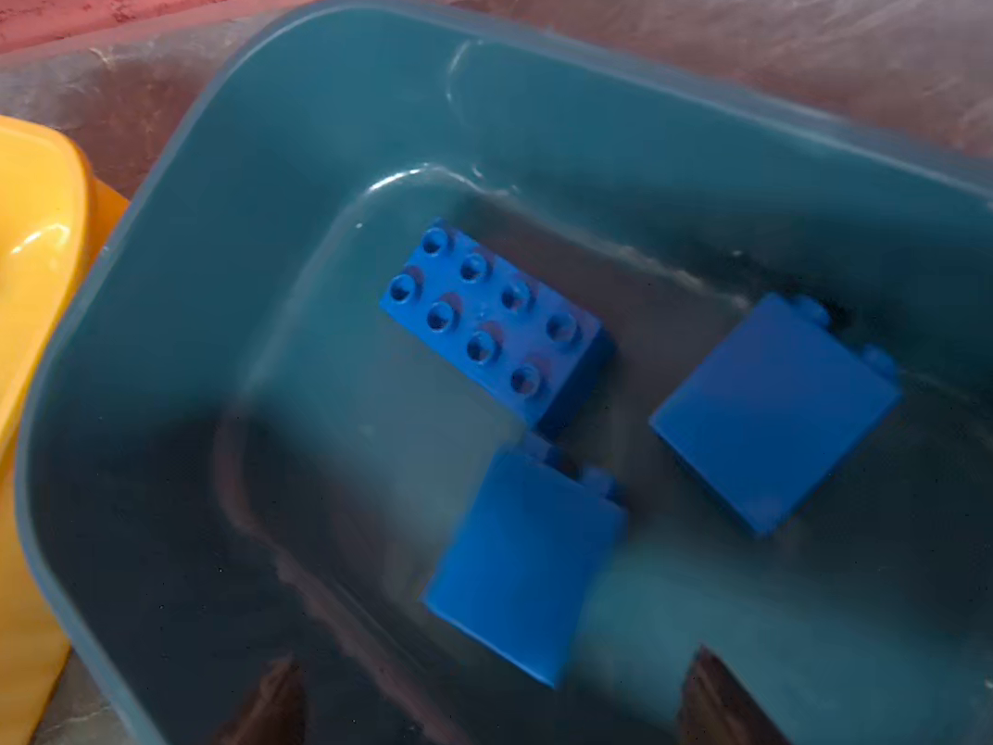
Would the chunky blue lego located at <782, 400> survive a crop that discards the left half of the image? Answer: yes
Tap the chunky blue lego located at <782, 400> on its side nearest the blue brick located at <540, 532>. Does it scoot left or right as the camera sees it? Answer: right
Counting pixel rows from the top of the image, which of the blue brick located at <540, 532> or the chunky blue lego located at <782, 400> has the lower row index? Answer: the chunky blue lego
